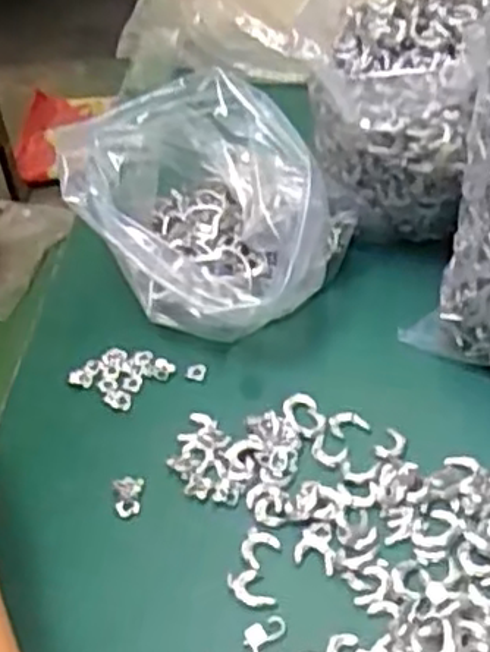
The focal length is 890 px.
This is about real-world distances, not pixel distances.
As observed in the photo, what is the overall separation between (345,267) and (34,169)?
5.507 feet

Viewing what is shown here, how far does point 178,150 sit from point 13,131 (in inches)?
71.36

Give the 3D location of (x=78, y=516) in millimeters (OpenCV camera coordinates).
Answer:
(-77, 88, 411)

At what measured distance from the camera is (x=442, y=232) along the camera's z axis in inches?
21.06

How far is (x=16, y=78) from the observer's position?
2.337 meters

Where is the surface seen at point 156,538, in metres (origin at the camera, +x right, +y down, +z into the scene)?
(-0.040, 0.095, 0.400)

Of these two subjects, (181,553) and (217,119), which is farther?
(217,119)

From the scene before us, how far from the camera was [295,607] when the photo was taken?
0.368 metres

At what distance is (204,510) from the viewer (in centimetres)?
41.1

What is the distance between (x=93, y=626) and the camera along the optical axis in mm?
365

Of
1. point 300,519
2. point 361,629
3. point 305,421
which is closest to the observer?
point 361,629

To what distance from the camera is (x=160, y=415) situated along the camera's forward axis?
459 millimetres

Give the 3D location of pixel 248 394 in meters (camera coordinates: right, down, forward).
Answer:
(0.002, 0.036, 0.467)

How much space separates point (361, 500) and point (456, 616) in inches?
2.83

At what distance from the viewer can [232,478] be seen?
1.381 ft

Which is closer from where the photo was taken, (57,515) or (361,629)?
(361,629)

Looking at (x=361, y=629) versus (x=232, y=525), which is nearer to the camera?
(x=361, y=629)

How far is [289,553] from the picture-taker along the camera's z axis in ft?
1.281

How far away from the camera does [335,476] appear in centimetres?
42.0

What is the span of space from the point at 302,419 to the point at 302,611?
0.108m

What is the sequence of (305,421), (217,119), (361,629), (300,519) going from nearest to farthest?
(361,629) < (300,519) < (305,421) < (217,119)

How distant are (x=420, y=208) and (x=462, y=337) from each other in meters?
0.092

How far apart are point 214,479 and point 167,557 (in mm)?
46
